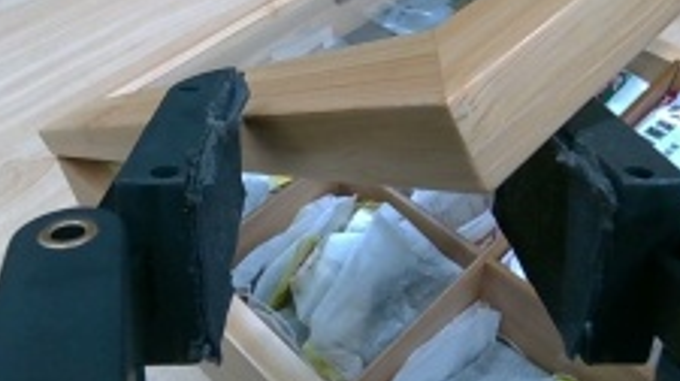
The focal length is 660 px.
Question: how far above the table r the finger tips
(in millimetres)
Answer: 183 millimeters.

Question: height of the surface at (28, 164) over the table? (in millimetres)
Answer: 0 millimeters.

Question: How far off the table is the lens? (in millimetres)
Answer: 257 millimeters.

